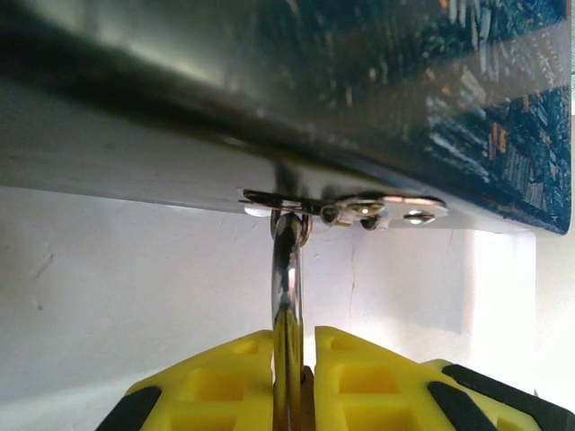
The spot at pixel (238, 326) appears at a camera distance of 13 centimetres.
The spot at pixel (190, 208) appears at a camera distance of 12 centimetres.
The spot at pixel (269, 230) appears at a camera distance of 14 centimetres.
The spot at pixel (236, 264) appears at a camera distance of 13 centimetres.
The spot at pixel (230, 332) appears at a camera distance of 13 centimetres.
The spot at pixel (285, 263) appears at a camera distance of 7 centimetres.
The camera's distance to the spot at pixel (268, 401) comes out to 6 centimetres.
